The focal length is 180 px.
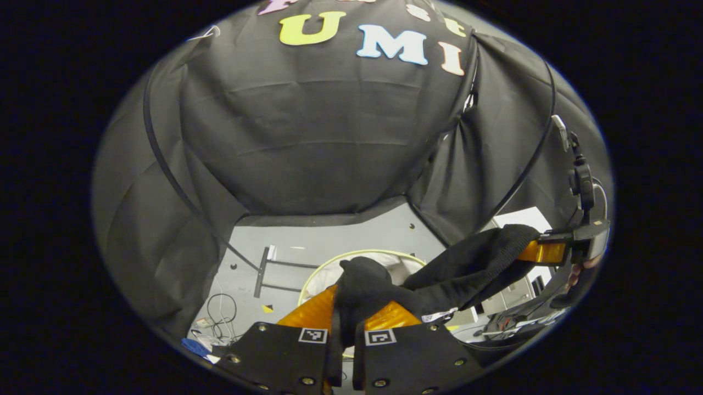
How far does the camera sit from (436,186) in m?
1.067

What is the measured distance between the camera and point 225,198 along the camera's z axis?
849mm

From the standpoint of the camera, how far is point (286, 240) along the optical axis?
3.199 feet

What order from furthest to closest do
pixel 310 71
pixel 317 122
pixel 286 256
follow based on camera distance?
pixel 286 256, pixel 317 122, pixel 310 71

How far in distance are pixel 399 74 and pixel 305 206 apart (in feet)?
3.207

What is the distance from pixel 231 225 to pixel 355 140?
0.946 metres

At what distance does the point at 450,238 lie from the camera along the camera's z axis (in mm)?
969

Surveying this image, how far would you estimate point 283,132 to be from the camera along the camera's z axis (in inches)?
28.01

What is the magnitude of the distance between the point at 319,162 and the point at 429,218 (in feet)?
2.607

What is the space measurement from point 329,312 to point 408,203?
46.60 inches

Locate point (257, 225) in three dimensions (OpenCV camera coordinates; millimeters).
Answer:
(-608, 192, 1020)

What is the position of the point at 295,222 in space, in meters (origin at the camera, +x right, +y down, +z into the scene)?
(-0.351, 0.165, 1.055)

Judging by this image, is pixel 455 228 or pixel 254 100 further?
pixel 455 228

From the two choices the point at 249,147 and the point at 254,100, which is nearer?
the point at 254,100

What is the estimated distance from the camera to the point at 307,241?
97.6 cm

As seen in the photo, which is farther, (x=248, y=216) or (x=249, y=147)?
(x=248, y=216)

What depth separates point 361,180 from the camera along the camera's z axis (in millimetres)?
970

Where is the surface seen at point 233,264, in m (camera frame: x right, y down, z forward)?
(-0.718, 0.455, 0.828)

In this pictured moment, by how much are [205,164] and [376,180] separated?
996mm

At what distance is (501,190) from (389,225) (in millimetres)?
797

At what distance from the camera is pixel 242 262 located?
849 millimetres

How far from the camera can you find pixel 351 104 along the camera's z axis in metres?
0.665

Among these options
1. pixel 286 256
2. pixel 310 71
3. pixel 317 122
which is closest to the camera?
pixel 310 71
